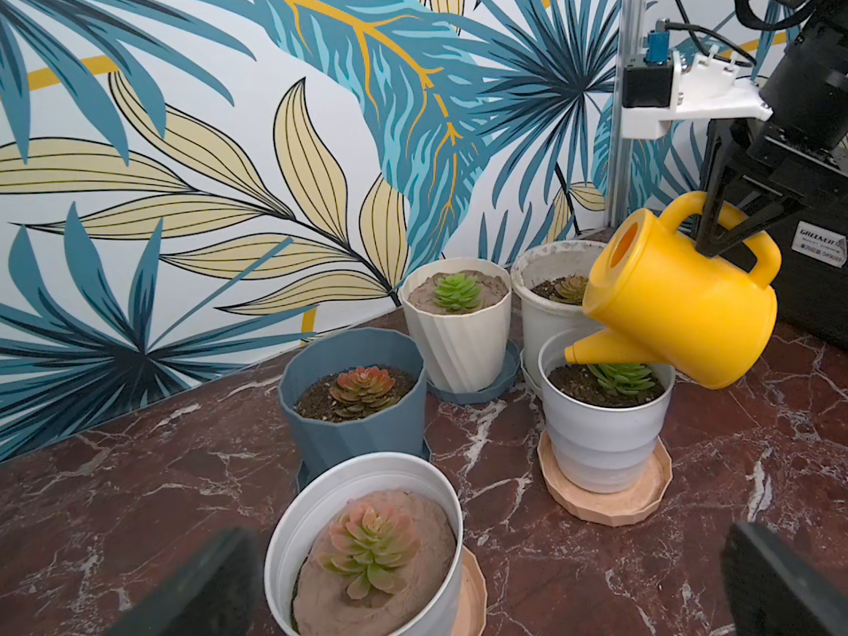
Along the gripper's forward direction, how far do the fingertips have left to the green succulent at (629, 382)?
That'd be 31.4 centimeters.
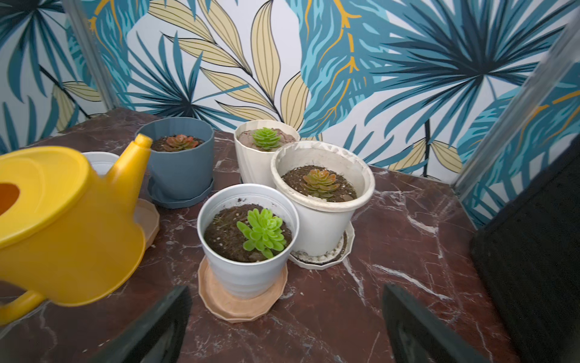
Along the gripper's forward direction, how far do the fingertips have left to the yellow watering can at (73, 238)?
That'd be 5.8 centimeters.
